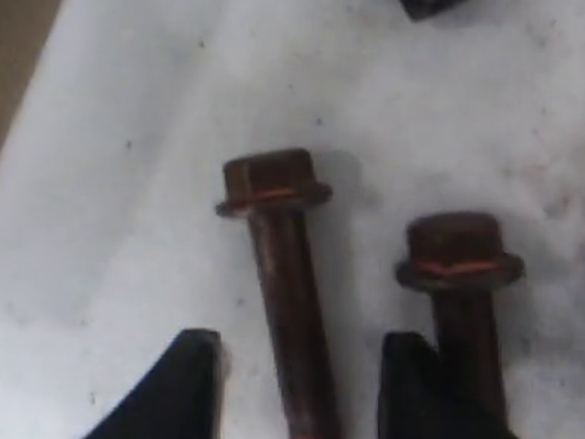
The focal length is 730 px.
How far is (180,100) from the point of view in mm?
137

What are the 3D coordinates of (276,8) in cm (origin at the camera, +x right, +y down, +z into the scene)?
(-0.3, -3.9, 13.2)

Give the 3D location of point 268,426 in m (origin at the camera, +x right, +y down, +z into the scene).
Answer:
(-0.004, 0.039, 0.141)

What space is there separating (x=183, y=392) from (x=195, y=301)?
0.048 meters

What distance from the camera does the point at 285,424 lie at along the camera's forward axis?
14.1 cm

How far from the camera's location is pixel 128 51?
0.138 metres

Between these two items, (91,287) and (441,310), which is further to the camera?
(91,287)

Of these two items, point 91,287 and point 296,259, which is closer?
point 296,259

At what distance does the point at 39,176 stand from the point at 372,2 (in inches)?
2.84

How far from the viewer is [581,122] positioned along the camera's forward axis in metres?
0.126

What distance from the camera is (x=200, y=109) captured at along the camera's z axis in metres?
0.137

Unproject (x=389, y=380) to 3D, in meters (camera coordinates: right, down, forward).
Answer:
(0.014, 0.023, 0.108)

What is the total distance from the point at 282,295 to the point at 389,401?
2.5cm

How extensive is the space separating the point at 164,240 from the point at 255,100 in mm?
32

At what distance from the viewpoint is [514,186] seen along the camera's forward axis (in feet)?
0.422

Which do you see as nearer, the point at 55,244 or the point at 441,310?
the point at 441,310

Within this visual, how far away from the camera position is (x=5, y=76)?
0.135m

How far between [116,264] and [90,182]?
1.7 cm

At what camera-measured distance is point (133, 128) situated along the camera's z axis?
0.139 meters

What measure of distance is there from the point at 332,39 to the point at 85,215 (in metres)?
0.058

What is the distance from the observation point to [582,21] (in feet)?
0.406
